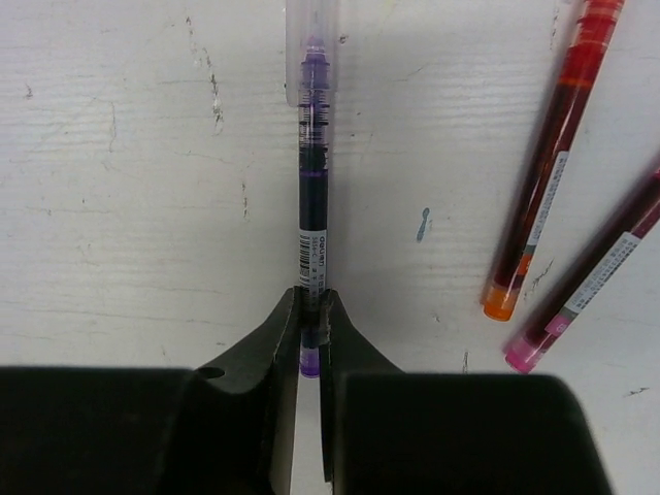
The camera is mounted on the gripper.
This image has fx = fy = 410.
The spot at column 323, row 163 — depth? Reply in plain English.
12.8 centimeters or so.
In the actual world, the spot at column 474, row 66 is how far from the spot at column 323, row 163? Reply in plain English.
roughly 5.4 centimeters
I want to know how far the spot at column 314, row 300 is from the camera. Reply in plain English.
It's about 12.9 centimeters away.
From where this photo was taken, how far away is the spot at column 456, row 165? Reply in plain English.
The camera is 13.0 centimeters from the spot at column 456, row 165.
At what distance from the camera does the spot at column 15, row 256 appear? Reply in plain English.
That's 16.4 centimeters.
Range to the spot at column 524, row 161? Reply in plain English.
Maybe 12.7 centimeters.
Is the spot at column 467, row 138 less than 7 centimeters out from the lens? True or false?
false
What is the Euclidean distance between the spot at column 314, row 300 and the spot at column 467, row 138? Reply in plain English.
Roughly 7.1 centimeters.
